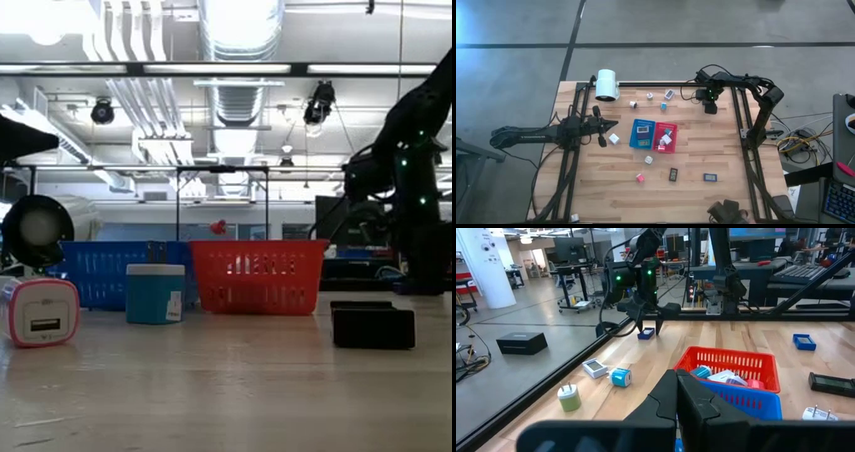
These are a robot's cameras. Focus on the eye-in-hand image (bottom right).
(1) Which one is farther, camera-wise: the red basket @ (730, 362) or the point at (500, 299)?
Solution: the point at (500, 299)
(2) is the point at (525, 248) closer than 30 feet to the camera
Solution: yes
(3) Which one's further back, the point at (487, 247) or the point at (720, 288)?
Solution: the point at (487, 247)
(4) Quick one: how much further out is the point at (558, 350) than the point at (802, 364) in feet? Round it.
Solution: 7 feet
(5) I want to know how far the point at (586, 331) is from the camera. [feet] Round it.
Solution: 10 feet
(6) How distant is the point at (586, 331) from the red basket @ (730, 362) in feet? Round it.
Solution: 10 feet
